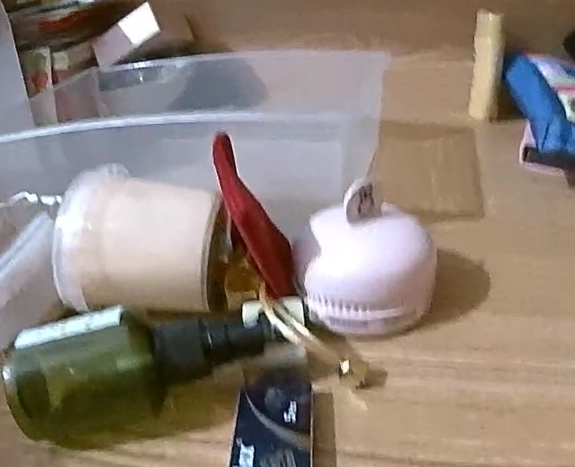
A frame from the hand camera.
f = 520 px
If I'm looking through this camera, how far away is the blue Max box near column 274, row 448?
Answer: about 15.7 cm
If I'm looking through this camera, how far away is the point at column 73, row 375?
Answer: about 15.8 cm
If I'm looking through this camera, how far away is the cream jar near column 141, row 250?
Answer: about 20.5 cm
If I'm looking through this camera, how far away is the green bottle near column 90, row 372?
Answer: about 15.9 cm
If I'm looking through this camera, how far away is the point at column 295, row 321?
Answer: about 19.3 cm
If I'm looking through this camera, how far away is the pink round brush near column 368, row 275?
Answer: about 19.7 cm
